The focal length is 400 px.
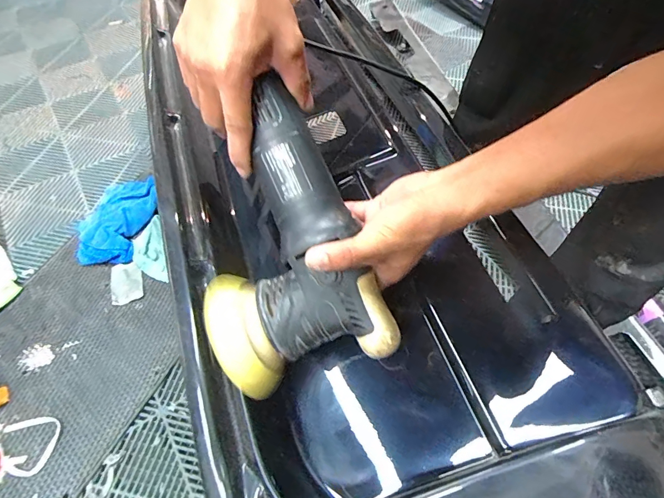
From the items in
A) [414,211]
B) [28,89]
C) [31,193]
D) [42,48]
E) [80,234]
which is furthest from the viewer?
[42,48]

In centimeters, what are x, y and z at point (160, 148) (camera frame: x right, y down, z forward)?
(-21.2, -12.5, 50.7)

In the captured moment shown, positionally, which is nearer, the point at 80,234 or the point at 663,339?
the point at 663,339

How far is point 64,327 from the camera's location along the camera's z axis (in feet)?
2.88

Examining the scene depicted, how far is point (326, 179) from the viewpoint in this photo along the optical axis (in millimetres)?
347

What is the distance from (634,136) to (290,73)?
25.4cm

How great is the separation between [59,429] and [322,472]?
2.157 feet

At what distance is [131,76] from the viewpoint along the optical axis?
4.590 ft

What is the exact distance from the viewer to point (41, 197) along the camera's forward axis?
1090 millimetres

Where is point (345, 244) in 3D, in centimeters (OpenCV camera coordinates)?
(1.1, -0.3, 31.3)

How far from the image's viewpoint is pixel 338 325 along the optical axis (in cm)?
33.1

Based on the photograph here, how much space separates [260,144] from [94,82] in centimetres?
134.5

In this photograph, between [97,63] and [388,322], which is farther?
[97,63]

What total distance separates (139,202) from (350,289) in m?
0.88

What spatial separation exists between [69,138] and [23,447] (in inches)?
33.89

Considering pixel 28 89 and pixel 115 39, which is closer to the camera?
pixel 28 89

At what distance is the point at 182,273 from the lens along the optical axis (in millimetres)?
393

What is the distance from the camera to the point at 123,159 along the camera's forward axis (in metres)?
1.18

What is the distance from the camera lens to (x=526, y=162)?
282 mm

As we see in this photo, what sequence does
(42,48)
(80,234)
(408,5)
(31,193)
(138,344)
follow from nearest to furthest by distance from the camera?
(138,344)
(80,234)
(31,193)
(42,48)
(408,5)

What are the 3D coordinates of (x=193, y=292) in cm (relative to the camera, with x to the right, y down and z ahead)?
(-13.3, 4.2, 39.1)

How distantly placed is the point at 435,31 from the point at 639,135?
1.50 metres

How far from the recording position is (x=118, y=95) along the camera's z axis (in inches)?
52.92
